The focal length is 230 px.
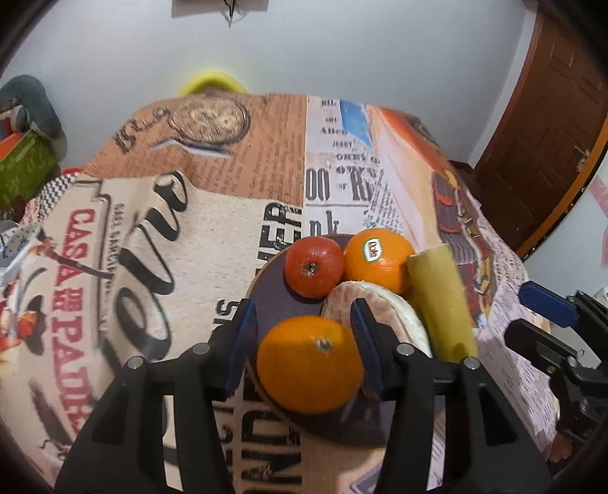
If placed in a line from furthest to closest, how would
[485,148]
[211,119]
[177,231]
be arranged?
1. [485,148]
2. [211,119]
3. [177,231]

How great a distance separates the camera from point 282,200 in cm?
26.0

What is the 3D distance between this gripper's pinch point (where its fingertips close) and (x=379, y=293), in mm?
50

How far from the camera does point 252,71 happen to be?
830 mm

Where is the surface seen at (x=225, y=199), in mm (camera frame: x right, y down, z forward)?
(-87, -50, 244)

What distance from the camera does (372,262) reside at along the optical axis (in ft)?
0.549

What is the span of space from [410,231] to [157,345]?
0.911 ft

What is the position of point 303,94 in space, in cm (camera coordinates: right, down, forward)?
(-0.3, -74.8, 99.3)

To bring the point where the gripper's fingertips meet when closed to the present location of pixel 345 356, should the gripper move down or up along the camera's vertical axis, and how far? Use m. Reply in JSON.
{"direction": "down", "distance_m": 0.026}

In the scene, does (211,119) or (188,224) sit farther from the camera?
(211,119)

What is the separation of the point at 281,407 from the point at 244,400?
3.3 cm

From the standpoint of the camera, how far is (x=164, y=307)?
161mm

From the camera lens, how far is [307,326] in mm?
126

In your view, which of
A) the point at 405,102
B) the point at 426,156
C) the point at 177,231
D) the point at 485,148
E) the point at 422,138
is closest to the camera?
the point at 177,231

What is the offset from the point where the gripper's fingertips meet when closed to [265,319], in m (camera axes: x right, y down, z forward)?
(-0.027, 0.019, 0.029)

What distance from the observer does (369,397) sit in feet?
0.447

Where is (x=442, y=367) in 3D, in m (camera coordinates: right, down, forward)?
(0.050, 0.045, 0.065)

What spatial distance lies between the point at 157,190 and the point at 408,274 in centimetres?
24.3

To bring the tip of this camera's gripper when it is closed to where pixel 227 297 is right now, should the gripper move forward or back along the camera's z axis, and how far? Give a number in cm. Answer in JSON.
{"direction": "forward", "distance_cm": 5.2}

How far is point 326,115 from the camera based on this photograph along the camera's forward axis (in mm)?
370

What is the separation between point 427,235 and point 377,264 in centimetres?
13.1

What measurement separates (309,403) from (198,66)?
45.95 inches

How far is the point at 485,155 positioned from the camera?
1.455m

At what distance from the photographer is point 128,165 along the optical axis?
0.723 feet

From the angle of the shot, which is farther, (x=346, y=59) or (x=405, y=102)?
(x=405, y=102)

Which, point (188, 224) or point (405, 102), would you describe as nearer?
point (188, 224)

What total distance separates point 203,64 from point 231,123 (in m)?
0.810
